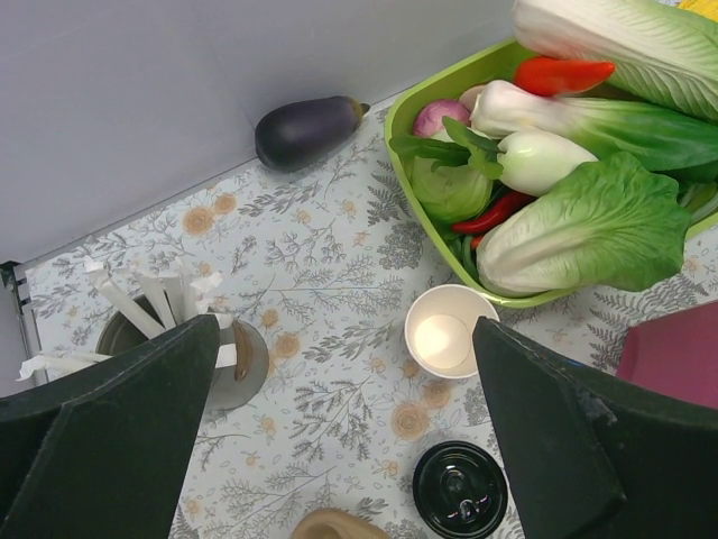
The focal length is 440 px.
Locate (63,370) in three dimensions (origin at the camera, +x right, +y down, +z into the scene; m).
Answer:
(-0.224, 0.075, 0.339)

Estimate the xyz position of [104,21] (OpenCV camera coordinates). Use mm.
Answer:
(-207, -212, 367)

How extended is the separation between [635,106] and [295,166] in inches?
14.36

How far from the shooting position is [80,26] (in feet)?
1.188

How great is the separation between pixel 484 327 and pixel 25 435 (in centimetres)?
12.0

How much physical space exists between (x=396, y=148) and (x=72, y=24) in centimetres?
29.6

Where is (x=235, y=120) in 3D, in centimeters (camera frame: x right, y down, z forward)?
(-13.8, -18.3, 52.6)

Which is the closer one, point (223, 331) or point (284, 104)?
point (223, 331)

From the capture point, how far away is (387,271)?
52.2cm

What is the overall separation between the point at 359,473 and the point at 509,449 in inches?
15.23

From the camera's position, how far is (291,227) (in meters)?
0.550

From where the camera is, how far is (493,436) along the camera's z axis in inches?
18.20

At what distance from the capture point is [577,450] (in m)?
0.083

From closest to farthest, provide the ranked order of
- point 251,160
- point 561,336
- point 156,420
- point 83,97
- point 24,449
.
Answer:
1. point 24,449
2. point 156,420
3. point 83,97
4. point 561,336
5. point 251,160

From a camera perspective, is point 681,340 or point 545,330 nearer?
point 681,340

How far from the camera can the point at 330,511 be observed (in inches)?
16.12

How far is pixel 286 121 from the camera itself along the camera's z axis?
508mm

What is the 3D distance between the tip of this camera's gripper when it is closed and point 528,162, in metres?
0.323

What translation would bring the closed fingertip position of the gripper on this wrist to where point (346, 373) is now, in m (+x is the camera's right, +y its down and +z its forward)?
(-0.003, 0.094, 0.346)

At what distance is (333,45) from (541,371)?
48.2 centimetres

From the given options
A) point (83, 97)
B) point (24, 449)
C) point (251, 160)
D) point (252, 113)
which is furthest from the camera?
point (251, 160)

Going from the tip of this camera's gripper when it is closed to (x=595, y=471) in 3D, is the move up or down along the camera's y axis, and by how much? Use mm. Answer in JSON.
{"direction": "down", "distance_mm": 17}

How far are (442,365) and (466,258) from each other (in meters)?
0.112

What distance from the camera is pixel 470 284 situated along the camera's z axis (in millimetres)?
427

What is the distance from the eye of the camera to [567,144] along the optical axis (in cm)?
41.1

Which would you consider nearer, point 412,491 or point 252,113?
point 412,491

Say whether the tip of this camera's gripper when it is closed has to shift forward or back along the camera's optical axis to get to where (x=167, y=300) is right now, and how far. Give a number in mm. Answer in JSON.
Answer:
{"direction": "forward", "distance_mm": 201}
